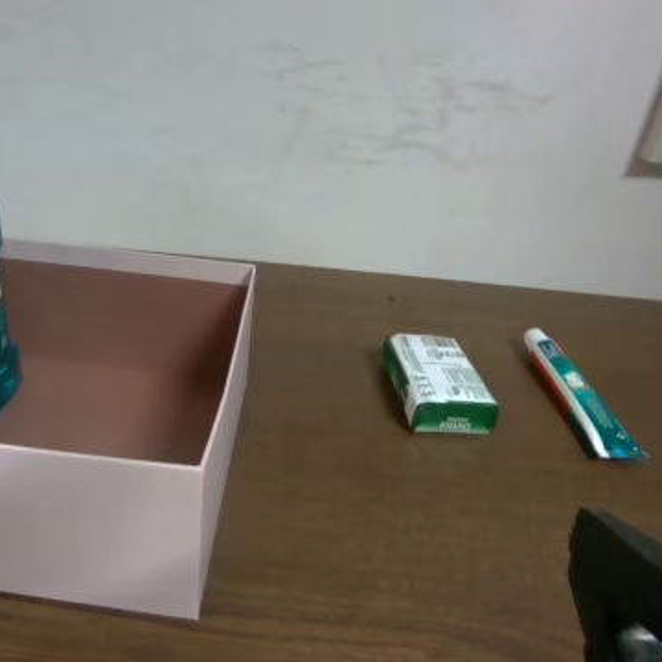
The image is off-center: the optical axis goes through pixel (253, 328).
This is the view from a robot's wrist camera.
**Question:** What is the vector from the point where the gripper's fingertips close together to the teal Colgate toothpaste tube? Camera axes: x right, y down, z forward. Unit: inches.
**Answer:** (9.1, 1.3, 11.8)

